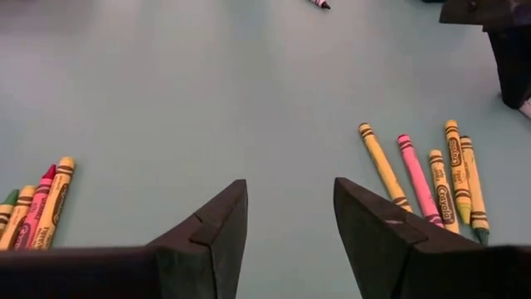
Query: Starting at the middle of the photo, does the path to the yellow crayon at (387,175) head towards or away from the right border?
Result: towards
Query: If you ran np.fliplr on the photo, which side would the pink crayon at (421,186) appear on, left or right?
Result: left
Query: Suppose you trimmed away the left half of the picture. Would most of the yellow-wrapped crayon at (461,190) remain?
Result: yes
